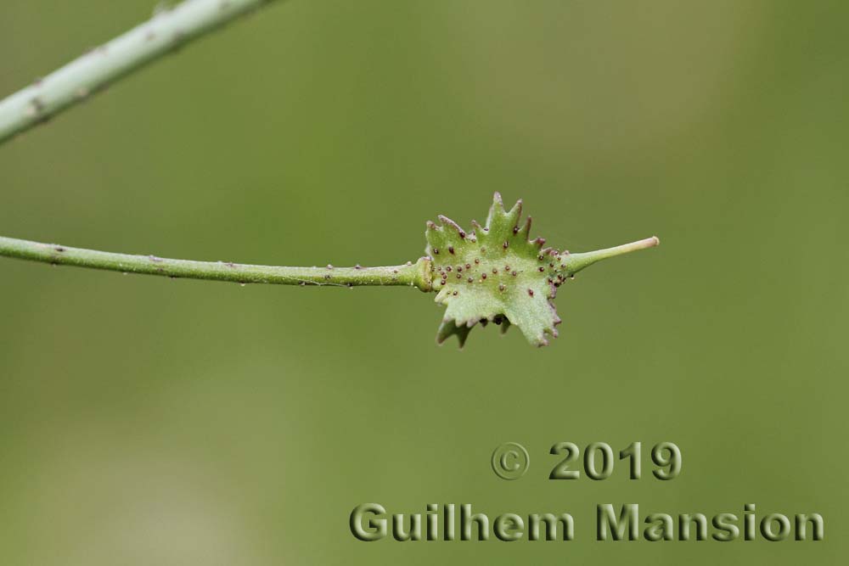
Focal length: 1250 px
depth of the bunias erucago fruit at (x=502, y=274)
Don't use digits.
Eight centimetres

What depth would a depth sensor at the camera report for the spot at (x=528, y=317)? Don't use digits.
Eight centimetres

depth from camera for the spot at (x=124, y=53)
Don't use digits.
Eight centimetres

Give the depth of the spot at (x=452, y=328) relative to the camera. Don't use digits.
Eight centimetres

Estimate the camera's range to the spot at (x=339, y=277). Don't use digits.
Eight centimetres

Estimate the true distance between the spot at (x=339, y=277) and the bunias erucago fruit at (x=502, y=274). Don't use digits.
One centimetre

